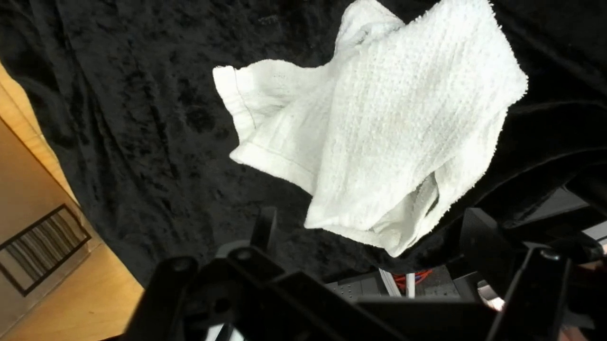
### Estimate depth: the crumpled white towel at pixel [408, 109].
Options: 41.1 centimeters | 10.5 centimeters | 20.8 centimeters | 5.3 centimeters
20.8 centimeters

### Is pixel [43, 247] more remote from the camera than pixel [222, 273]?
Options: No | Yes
Yes

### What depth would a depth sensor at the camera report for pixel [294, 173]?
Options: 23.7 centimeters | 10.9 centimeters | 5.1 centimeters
23.7 centimeters

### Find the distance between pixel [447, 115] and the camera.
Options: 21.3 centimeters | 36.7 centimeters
21.3 centimeters

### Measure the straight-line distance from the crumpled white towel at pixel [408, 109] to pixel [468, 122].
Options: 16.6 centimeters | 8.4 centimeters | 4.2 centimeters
4.2 centimeters

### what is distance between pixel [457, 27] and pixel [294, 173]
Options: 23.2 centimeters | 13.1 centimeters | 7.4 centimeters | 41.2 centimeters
13.1 centimeters

